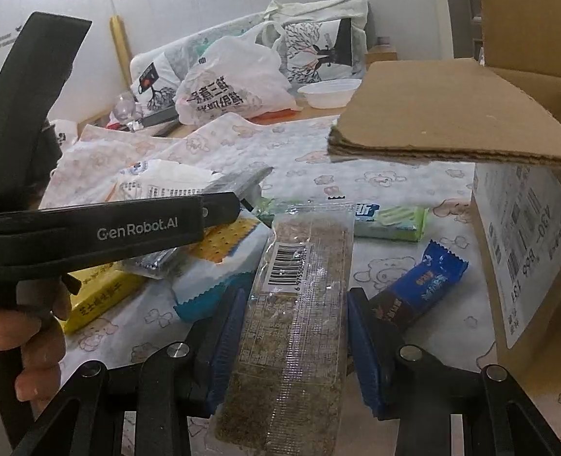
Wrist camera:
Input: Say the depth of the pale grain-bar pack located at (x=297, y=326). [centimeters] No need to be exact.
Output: Maybe 11 cm.
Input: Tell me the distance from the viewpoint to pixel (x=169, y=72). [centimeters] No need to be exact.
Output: Looks like 179 cm.
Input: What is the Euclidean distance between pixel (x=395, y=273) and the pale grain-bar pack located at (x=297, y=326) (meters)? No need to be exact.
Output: 0.10 m
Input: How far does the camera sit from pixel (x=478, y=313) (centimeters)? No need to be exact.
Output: Pixel (x=478, y=313) sits about 14 cm away.
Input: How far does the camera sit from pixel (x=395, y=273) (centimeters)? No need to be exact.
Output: The camera is 18 cm from pixel (x=395, y=273).
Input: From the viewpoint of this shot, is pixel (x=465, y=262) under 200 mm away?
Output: yep
